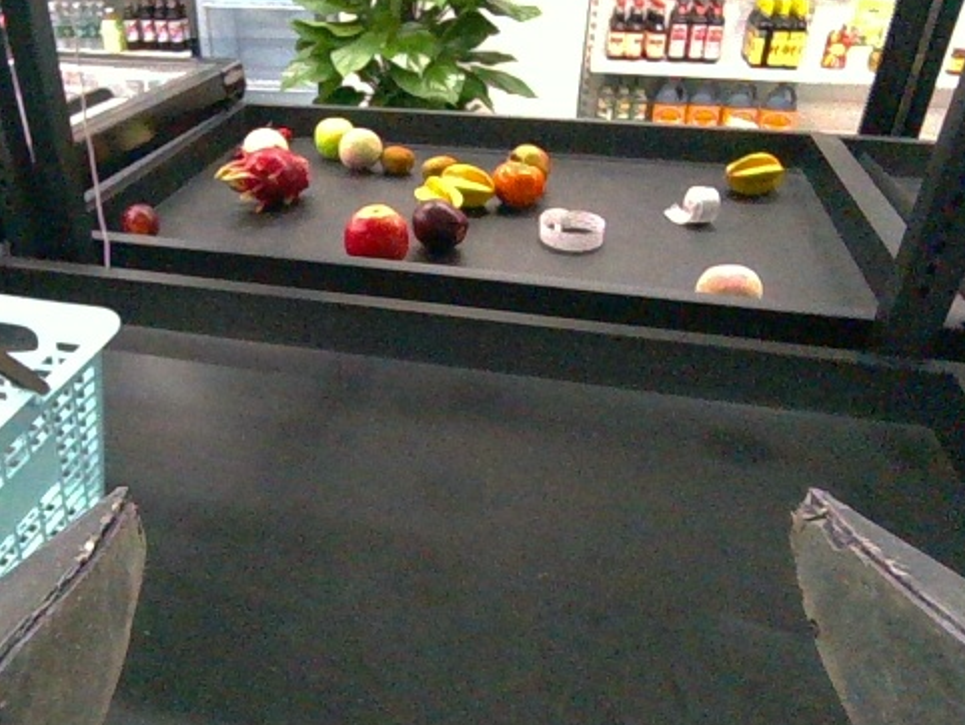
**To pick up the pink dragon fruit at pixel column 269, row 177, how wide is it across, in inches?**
~4.8 in.

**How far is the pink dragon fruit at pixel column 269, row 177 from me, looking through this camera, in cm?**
~131.4 cm.

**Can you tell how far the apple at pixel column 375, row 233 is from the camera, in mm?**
~1146 mm.

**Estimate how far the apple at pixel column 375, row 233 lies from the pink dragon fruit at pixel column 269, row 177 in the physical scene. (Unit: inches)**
~10.6 in.

